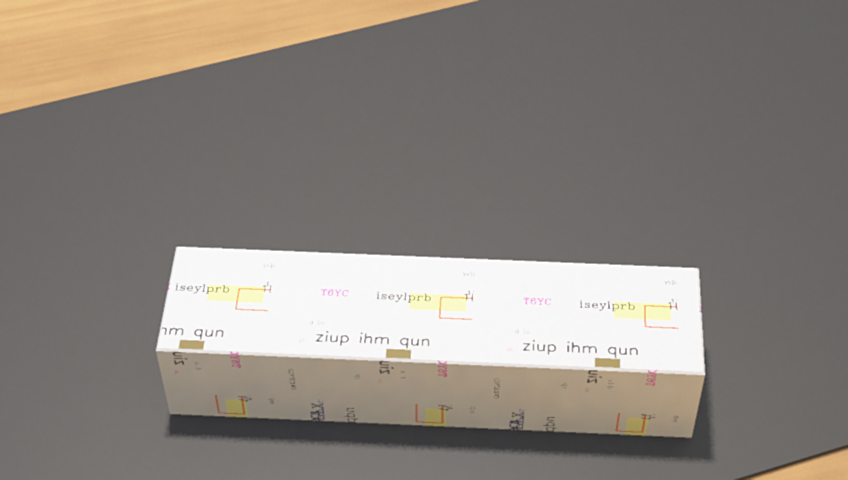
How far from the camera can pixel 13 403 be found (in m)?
0.606

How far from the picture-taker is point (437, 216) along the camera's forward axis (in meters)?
0.661

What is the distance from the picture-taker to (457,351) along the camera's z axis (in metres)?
0.570

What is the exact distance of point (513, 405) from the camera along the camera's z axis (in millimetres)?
585

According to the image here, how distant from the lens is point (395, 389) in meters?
0.581

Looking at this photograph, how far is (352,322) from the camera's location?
57.8 cm

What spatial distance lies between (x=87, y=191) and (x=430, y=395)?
0.179 metres

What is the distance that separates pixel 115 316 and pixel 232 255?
63 mm

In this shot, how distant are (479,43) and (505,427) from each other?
19.8cm

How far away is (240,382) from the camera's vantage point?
22.98 inches

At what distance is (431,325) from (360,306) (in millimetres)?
26

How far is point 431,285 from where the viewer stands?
588 mm

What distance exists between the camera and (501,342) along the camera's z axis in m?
0.572

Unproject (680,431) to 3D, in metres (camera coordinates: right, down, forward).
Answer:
(0.091, 0.068, 0.591)

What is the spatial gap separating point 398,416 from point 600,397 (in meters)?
0.072

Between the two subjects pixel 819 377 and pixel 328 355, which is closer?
pixel 328 355

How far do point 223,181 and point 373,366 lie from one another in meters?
0.138

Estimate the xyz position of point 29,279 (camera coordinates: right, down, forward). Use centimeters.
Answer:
(-15.1, 1.5, 64.2)

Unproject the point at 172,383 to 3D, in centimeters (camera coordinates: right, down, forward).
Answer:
(-8.8, 5.0, 58.7)
